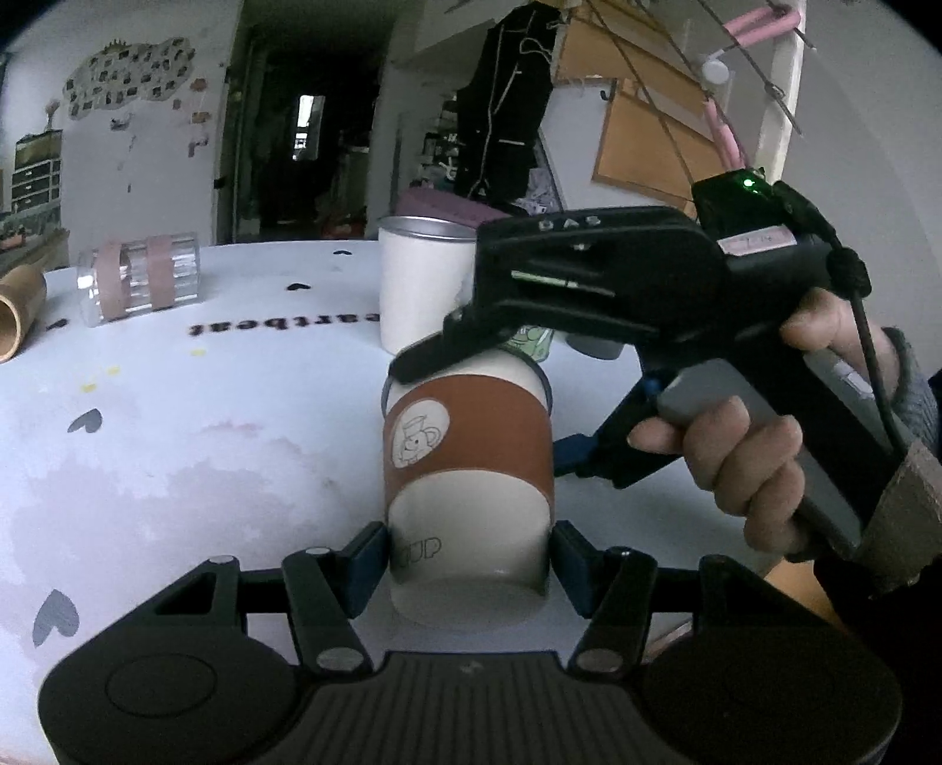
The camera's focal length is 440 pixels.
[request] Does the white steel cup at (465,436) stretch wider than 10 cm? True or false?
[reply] False.
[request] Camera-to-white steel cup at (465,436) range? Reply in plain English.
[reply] The white steel cup at (465,436) lies at roughly 13.7 cm from the camera.
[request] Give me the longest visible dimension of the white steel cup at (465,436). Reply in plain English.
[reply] The estimated length of the white steel cup at (465,436) is 9.2 cm.
